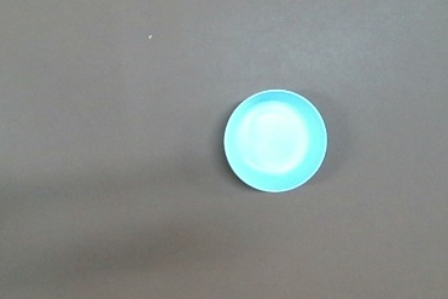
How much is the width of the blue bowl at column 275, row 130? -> 12.1cm
